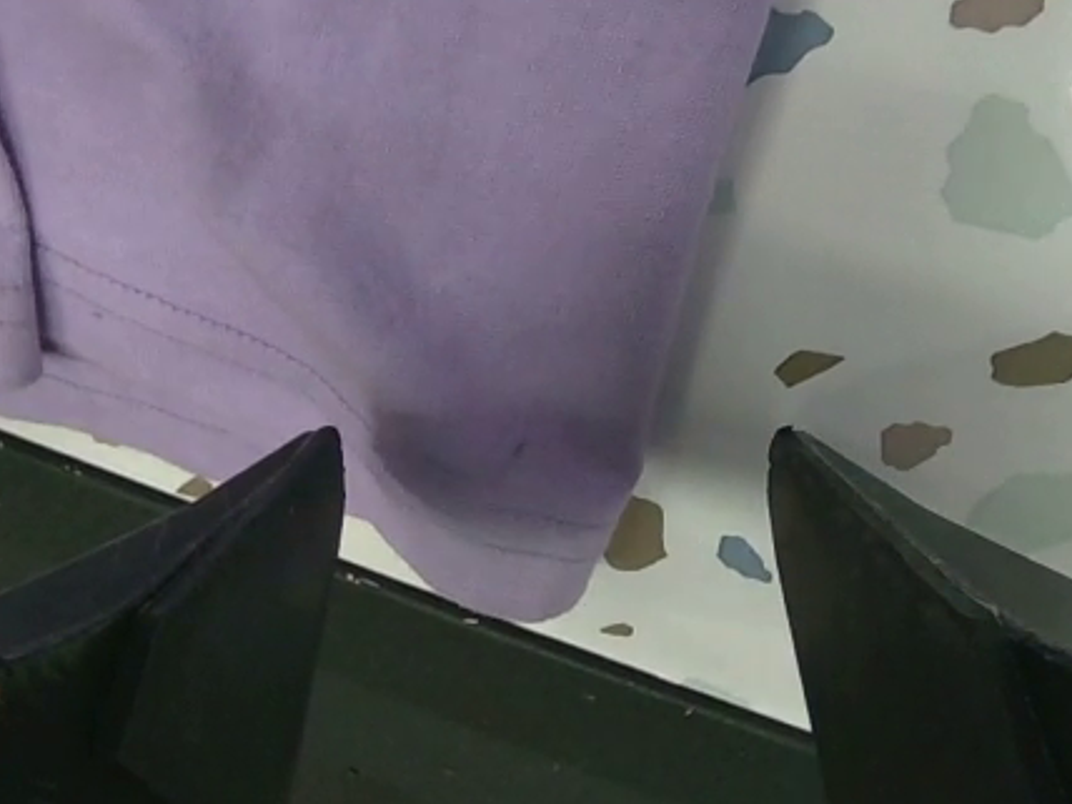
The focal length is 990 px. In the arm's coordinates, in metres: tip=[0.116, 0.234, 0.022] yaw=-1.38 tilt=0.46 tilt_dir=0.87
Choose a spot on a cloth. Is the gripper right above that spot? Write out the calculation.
Cloth: pixel (229, 86)
Going straight down, the gripper lands at: (567, 431)
Error right in the image ≈ -0.051 m
Error up in the image ≈ 0.051 m
Image right, in the arm's axes = (cos(yaw), sin(yaw)) = (cos(-1.38), sin(-1.38)) = (0.190, -0.982)
Image up, in the arm's axes = (-sin(yaw), cos(yaw)) = (0.982, 0.190)
Move = error right * image right + error up * image up = -0.051 * (0.190, -0.982) + 0.051 * (0.982, 0.190) = (0.040, 0.060) m
Goal = tip + move = (0.116, 0.234) + (0.040, 0.060) = (0.156, 0.294) m
Length of the move = sqrt(0.040^2 + 0.060^2) = 0.072 m
Lined up (within 0.02 m)? 0.072 >= 0.02, so no
